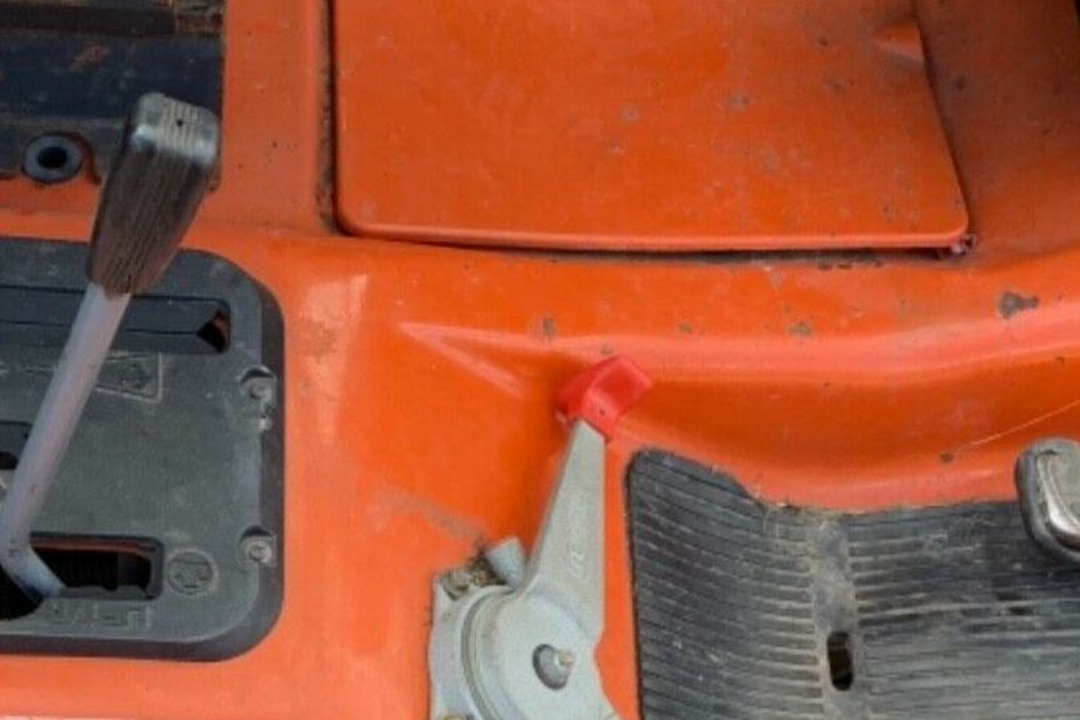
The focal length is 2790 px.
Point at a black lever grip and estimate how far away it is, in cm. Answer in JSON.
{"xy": [153, 191], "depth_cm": 76.2}
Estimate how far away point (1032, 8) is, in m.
1.107
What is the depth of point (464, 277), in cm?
102.3
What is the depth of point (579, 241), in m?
1.042
